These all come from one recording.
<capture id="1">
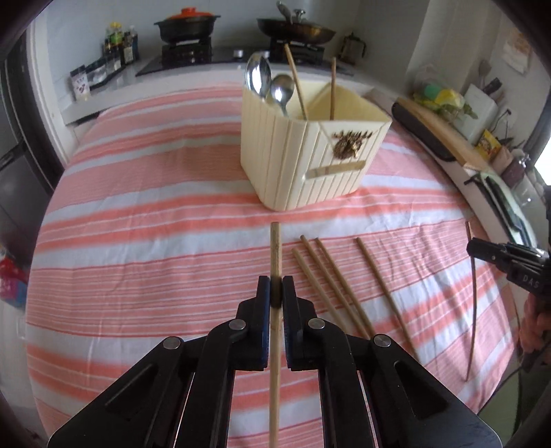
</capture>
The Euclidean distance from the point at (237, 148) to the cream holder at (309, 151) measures 0.170 m.
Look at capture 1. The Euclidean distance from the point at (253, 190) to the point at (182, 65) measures 0.544 m.
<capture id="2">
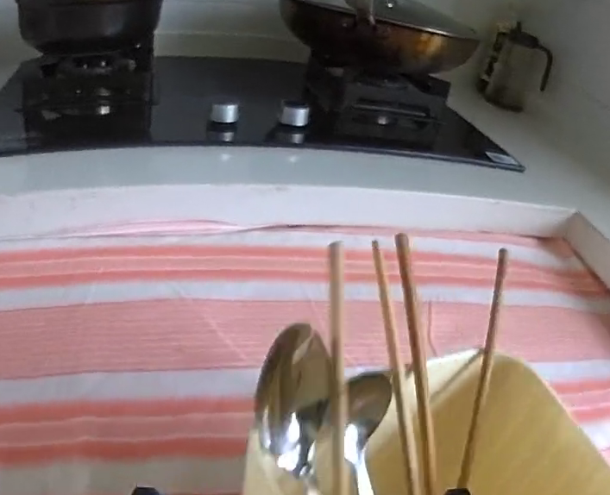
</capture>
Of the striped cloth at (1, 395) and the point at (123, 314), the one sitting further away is the point at (123, 314).
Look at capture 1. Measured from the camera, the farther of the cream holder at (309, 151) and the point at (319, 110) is the point at (319, 110).
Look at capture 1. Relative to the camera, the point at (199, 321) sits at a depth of 0.180 m.
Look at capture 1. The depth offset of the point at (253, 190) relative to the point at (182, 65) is -0.185 m.
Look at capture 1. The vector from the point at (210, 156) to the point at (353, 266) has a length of 0.254 m.
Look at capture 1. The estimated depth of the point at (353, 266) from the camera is 0.234 m.
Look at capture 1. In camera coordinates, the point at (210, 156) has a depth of 0.304 m.
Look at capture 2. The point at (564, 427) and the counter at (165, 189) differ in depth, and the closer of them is the point at (564, 427).
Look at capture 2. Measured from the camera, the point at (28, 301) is 0.419 m away.
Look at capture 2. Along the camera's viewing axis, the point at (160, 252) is 0.505 m out.
